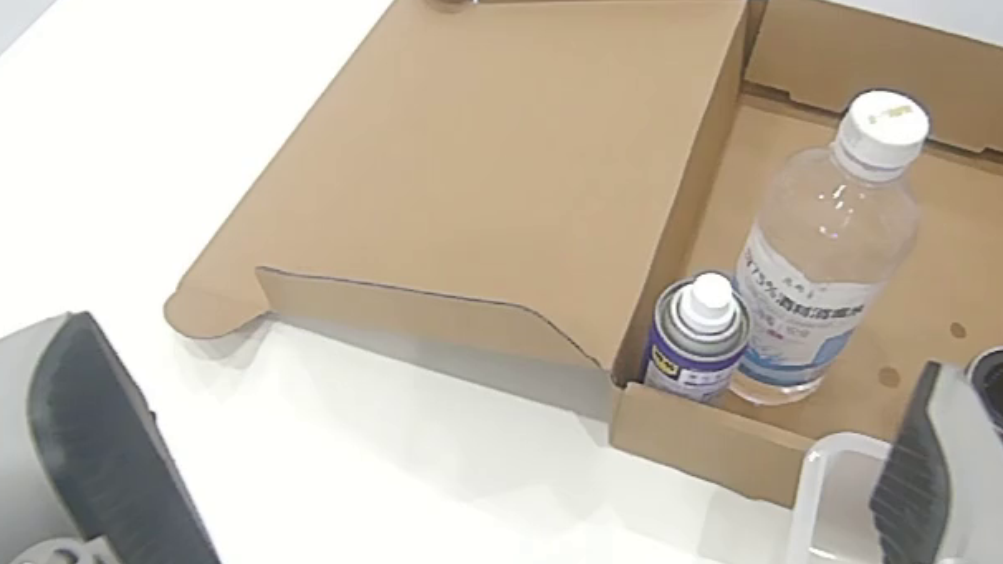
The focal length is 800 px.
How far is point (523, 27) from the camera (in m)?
0.56
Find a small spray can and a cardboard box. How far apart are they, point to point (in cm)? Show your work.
Small spray can: at (699, 328), depth ≈ 33.9 cm
Cardboard box: at (507, 171), depth ≈ 46.9 cm
Gap across the image ≈ 12.4 cm
Depth gap = 46.9 - 33.9 = 13.0 cm
Total distance = √(gap across the image² + depth gap²) = √(12.4² + 13.0²) = 18.0 cm
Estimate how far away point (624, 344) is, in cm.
37.9
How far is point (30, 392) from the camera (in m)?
0.09
